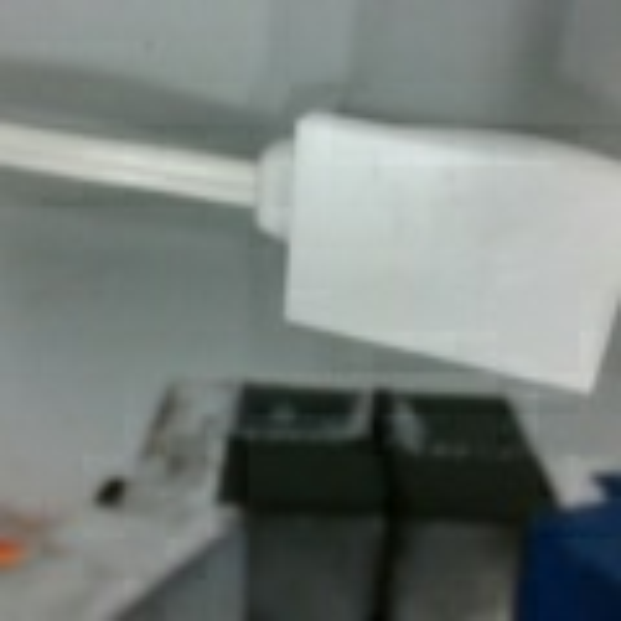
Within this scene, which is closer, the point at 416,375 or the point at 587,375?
the point at 587,375

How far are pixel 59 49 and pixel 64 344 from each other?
5.4 centimetres

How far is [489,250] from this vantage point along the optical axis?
10.3 cm

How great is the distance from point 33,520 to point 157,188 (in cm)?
9.0

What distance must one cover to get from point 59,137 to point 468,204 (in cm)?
6.1

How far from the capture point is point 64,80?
0.122 m

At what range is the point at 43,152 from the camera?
4.62 inches

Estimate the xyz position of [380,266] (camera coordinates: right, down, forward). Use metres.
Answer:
(0.006, -0.009, 0.104)

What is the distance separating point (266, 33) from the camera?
0.115 meters

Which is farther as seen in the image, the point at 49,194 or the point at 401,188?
the point at 49,194

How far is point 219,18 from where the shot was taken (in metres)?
0.115

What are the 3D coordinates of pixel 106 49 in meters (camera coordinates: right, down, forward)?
(-0.034, -0.043, 0.119)

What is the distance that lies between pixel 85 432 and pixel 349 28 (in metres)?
0.093

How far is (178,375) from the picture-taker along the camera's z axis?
0.488 ft

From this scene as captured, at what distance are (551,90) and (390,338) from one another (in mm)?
43

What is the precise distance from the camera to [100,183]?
0.434 feet

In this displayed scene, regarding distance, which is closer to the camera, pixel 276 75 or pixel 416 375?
pixel 276 75

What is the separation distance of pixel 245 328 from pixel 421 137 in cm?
5.3

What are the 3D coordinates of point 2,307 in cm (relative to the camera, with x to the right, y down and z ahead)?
(-6.1, -0.5, 14.6)

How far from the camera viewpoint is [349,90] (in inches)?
4.65

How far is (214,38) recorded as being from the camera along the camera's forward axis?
0.383ft
